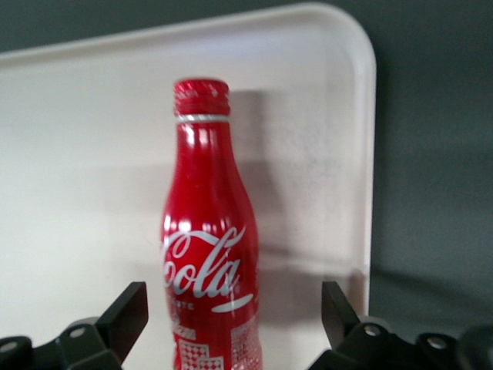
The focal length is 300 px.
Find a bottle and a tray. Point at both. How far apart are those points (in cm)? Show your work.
Bottle: pixel (204, 254), depth ≈ 14.7 cm
Tray: pixel (76, 153), depth ≈ 23.0 cm
Gap across the image ≈ 12.7 cm
Depth gap = 23.0 - 14.7 = 8.3 cm
Straight-line distance = √(gap across the image² + depth gap²) = √(12.7² + 8.3²) = 15.2 cm
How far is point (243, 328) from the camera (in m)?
0.159
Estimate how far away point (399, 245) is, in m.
0.171
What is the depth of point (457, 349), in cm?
8.6
